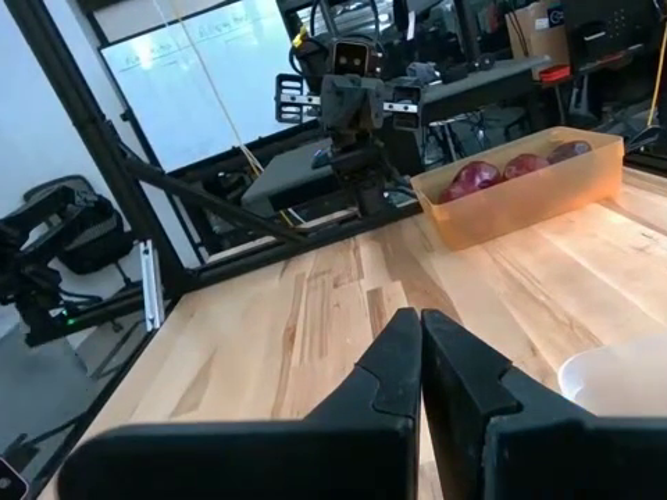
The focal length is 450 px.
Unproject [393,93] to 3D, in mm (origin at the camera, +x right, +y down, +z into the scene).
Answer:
(79, -202, 575)

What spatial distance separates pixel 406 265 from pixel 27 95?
8.331 ft

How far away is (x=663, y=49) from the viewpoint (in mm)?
2139

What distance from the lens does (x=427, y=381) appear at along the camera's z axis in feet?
0.290

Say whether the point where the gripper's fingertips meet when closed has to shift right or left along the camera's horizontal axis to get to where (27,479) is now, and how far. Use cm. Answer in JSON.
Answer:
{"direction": "left", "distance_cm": 28.9}

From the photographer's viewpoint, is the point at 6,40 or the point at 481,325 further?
the point at 6,40

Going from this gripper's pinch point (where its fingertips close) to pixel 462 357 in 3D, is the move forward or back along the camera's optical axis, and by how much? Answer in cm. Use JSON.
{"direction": "back", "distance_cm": 3.1}

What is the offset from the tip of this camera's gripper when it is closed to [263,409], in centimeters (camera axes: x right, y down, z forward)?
(-8.4, 12.4, 30.6)

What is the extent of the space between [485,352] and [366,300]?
45.7 centimetres

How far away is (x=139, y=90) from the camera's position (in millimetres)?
3447

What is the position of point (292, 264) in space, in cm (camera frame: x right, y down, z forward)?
(-6.4, 2.4, 74.5)

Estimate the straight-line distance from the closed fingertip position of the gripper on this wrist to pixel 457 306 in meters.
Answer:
0.359

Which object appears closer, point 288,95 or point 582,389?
point 582,389

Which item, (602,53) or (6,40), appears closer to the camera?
(602,53)

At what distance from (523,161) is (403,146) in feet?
1.678

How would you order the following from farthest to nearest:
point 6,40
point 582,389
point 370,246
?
point 6,40
point 370,246
point 582,389

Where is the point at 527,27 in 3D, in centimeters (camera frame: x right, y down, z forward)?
(104.6, -120.5, 231.8)

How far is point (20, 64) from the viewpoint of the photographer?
2364 mm

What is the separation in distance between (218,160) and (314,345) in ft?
10.921

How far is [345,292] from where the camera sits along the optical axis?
575 mm

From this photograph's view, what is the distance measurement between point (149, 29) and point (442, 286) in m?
3.594

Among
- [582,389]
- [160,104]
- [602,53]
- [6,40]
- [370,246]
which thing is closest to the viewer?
[582,389]

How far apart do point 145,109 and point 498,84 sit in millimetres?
3113

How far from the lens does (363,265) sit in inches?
24.95

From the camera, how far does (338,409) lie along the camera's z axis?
0.202 ft

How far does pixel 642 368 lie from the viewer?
0.740 ft

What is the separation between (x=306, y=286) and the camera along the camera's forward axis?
0.641 metres
